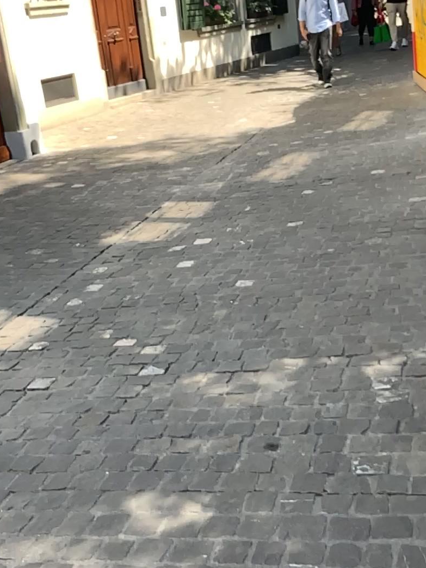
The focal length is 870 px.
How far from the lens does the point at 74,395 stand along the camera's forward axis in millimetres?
3395

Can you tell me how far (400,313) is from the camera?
3.64 metres

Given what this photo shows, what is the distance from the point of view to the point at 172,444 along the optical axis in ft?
9.44

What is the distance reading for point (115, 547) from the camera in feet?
7.76

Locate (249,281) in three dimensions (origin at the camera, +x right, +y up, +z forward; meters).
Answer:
(0.19, 0.01, 4.40)

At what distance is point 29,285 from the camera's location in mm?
4923

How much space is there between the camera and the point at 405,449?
260 centimetres

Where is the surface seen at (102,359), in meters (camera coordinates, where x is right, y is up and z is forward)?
(-0.47, -0.32, 3.72)

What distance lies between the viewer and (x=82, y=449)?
2955mm

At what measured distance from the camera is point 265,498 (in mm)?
2476

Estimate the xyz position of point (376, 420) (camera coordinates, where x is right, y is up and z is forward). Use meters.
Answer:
(0.52, -0.43, 2.79)

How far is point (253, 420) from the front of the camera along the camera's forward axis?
2945 mm
